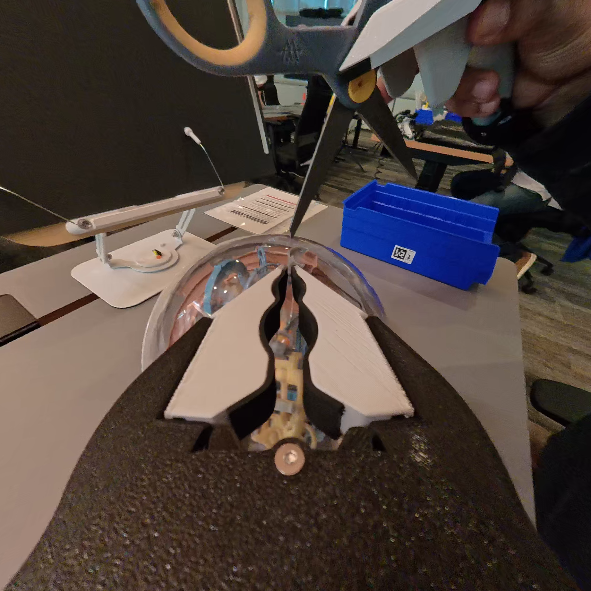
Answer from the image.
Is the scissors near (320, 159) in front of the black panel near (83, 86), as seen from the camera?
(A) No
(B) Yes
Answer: (B)
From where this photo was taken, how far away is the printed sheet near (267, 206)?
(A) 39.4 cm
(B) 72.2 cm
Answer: (B)
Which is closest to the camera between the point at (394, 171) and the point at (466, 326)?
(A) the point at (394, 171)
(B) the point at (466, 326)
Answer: (B)
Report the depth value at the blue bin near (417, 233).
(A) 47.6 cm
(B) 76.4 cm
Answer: (A)
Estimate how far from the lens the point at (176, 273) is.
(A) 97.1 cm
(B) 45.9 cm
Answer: (B)
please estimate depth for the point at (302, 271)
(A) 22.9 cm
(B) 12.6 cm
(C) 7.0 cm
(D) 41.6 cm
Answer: (B)
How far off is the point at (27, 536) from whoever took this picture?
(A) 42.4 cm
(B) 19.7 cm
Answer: (B)
